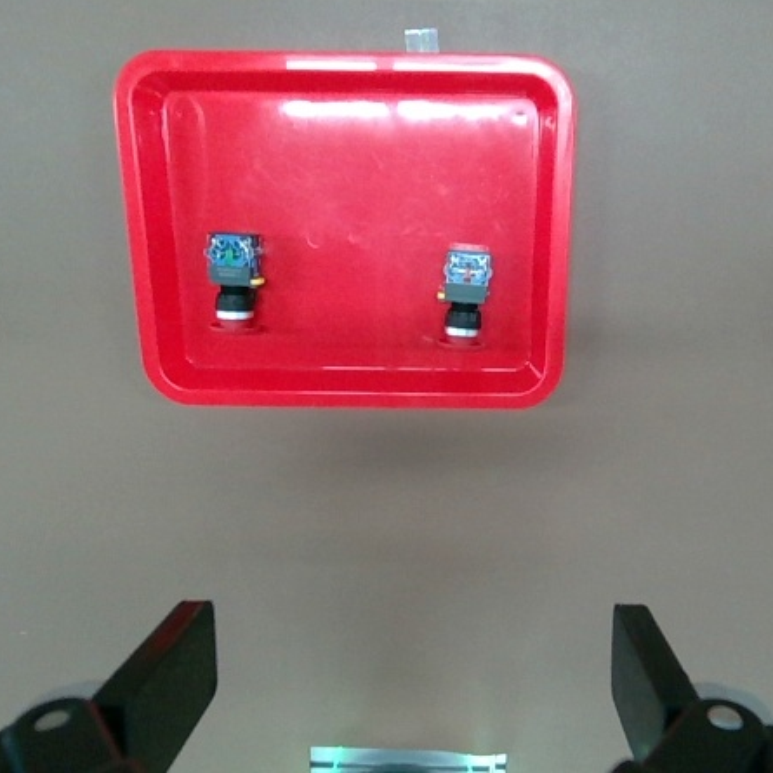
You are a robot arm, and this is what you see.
Could you tell me whether the red tray at (367, 164) would fit into a gap 0.49m wide? Write 1 for yes and 0 for no. 1
What's the range from the camera to the red tray at (367, 164)? Tell me briefly. Close to 0.516m.
